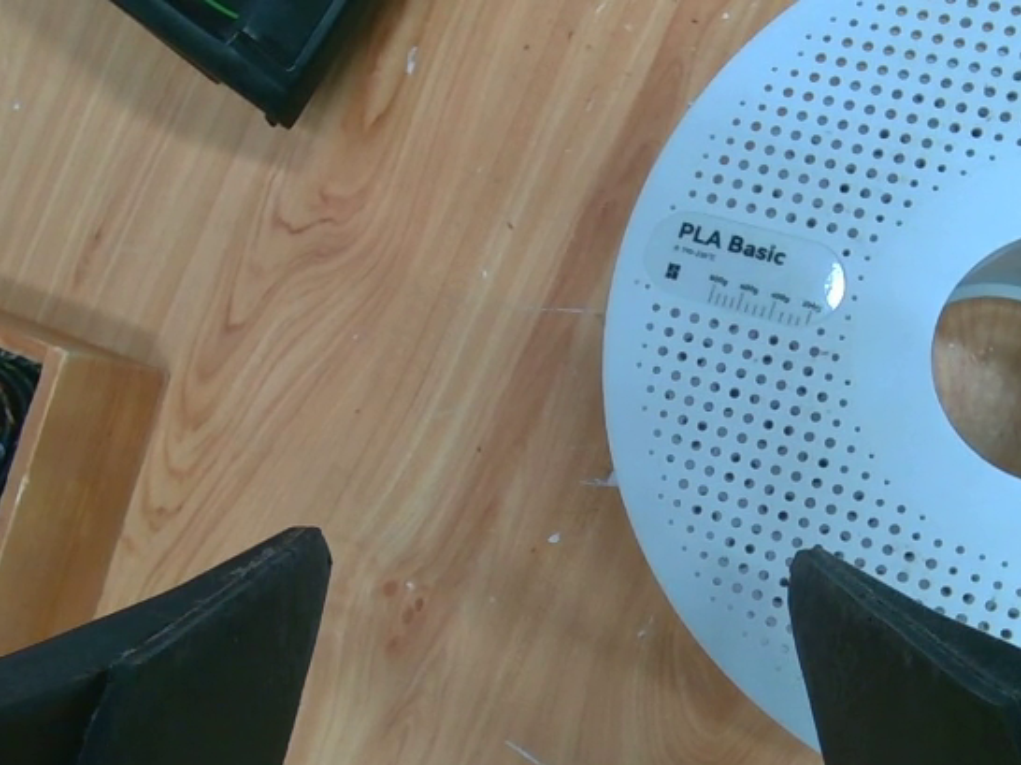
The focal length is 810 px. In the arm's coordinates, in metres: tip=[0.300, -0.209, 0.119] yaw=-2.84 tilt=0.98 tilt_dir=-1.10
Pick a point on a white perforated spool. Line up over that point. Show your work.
White perforated spool: at (911, 131)
Where the gripper would land: (643, 545)
Error right in the image ≈ 0.069 m
Error up in the image ≈ 0.094 m
Image right, in the arm's axes = (cos(yaw), sin(yaw)) = (cos(-2.84), sin(-2.84)) = (-0.955, -0.297)
Image up, in the arm's axes = (-sin(yaw), cos(yaw)) = (0.297, -0.955)
Move = error right × image right + error up × image up = 0.069 × (-0.955, -0.297) + 0.094 × (0.297, -0.955) = (-0.038, -0.110) m
Goal = tip + move = (0.300, -0.209) + (-0.038, -0.110) = (0.262, -0.319) m
Distance to move = √((-0.038)² + (-0.110)²) = 0.116 m
Lined up already (within 0.02 m)? 0.116 ≥ 0.02, so no
